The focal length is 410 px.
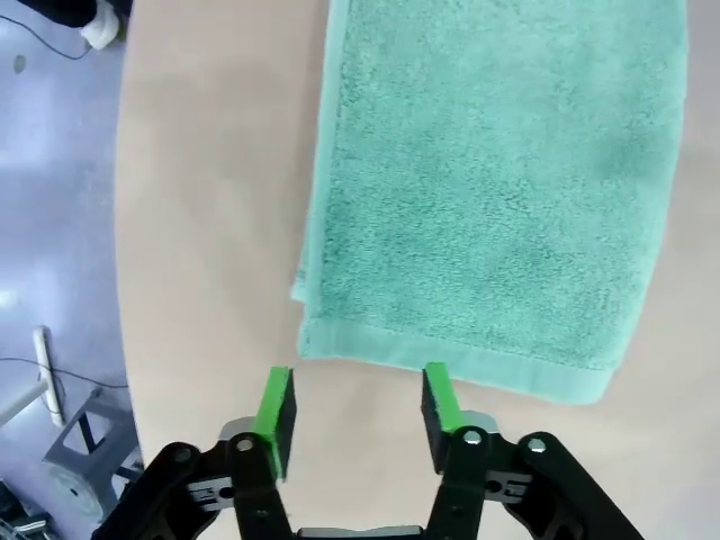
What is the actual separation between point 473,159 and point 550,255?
0.184ft

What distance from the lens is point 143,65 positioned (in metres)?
0.169

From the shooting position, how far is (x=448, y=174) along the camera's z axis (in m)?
0.167

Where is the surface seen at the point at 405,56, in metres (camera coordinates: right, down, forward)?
(0.020, -0.094, 0.156)

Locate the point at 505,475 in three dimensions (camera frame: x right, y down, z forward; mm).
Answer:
(38, 51, 93)

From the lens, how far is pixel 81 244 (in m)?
1.188

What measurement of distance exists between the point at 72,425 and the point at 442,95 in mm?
1636

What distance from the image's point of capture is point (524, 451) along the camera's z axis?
0.314 feet

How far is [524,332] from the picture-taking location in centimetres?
18.2

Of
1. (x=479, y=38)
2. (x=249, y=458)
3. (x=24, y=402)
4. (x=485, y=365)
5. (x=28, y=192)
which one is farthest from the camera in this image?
(x=24, y=402)

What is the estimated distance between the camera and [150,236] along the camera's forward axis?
196 mm

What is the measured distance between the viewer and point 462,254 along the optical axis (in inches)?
6.90

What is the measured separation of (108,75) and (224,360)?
126.8 centimetres

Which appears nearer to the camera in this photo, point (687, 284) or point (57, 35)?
point (687, 284)

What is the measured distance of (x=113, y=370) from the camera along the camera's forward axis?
133.4 cm

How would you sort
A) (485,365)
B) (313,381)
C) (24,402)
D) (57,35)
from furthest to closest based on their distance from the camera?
(24,402) → (57,35) → (313,381) → (485,365)

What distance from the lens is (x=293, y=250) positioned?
0.190m

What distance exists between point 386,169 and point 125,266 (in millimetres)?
150

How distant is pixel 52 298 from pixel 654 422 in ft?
5.725

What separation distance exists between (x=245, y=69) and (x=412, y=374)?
169mm

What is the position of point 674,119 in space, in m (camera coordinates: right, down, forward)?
(0.159, -0.079, 0.150)

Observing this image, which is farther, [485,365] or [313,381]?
[313,381]
